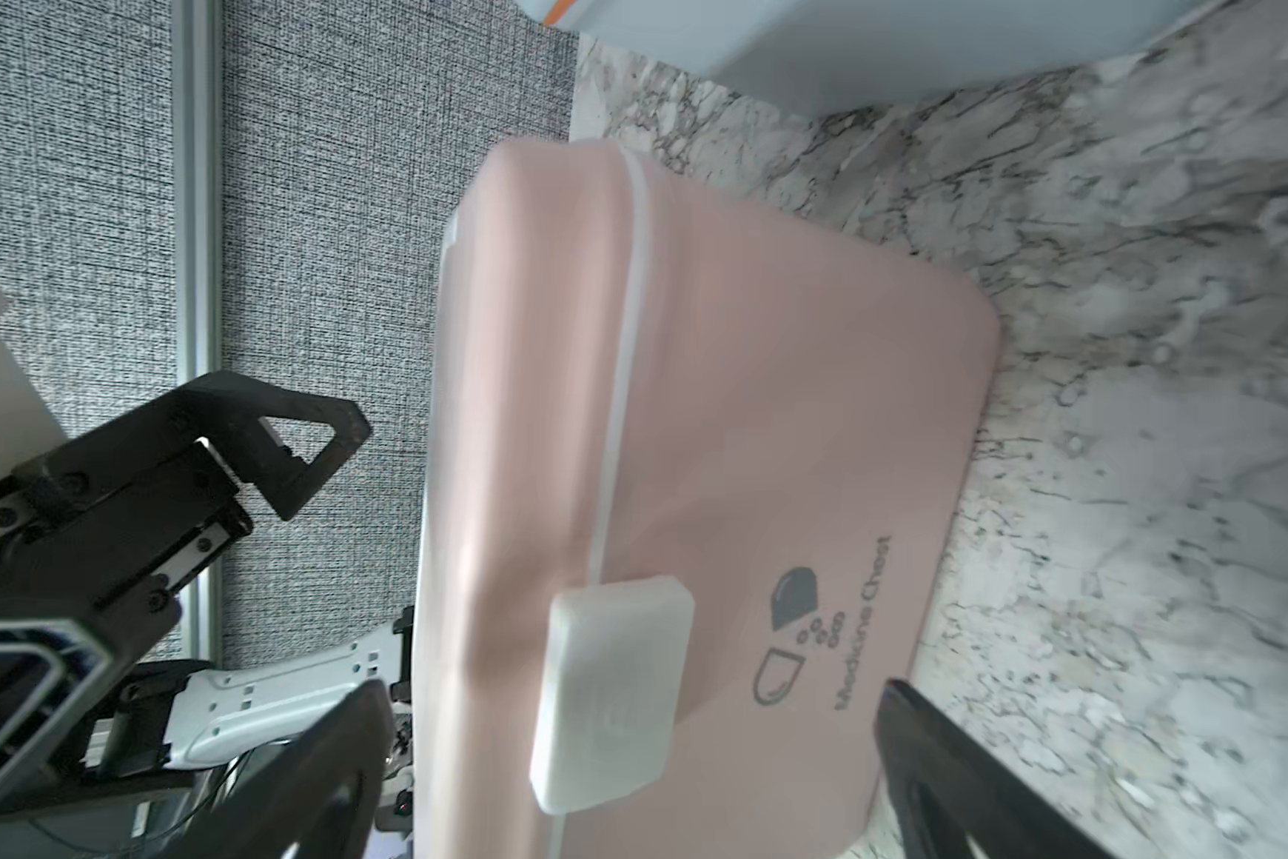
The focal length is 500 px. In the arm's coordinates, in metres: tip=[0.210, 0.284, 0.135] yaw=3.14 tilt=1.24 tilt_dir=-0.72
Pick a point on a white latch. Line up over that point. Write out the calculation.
White latch: pixel (610, 697)
Spot straight below the gripper: (1025, 659)
Offset right in the picture ≈ -0.013 m
Offset up in the picture ≈ 0.000 m
Picture right, in the arm's axes = (cos(yaw), sin(yaw)) = (cos(3.14), sin(3.14)) = (-1.000, 0.002)
Picture up, in the arm's axes = (-sin(yaw), cos(yaw)) = (-0.002, -1.000)
Move = offset right × picture right + offset up × picture up = -0.013 × (-1.000, 0.002) + 0.000 × (-0.002, -1.000) = (0.013, 0.000) m
Target = tip + move = (0.210, 0.284) + (0.013, 0.000) = (0.223, 0.284) m
Distance to move = √(0.013² + 0.000²) = 0.013 m
Lined up to begin with (within 0.02 m)? 0.013 < 0.02, so yes
